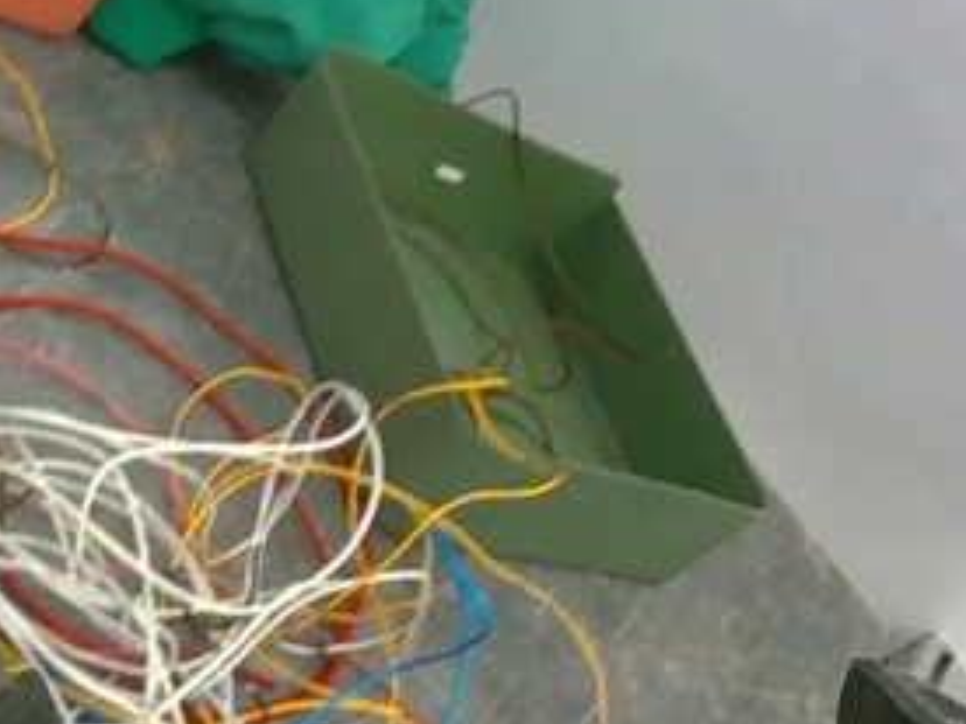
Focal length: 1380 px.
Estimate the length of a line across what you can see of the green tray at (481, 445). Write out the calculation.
Physical span ≈ 23.4 cm
Edges: (358, 59), (609, 575)
Span in the image = √((609 - 358)² + (575 - 59)²) = 574 px
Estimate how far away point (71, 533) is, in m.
0.40
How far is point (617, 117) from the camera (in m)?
0.77
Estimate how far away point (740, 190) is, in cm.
75.1
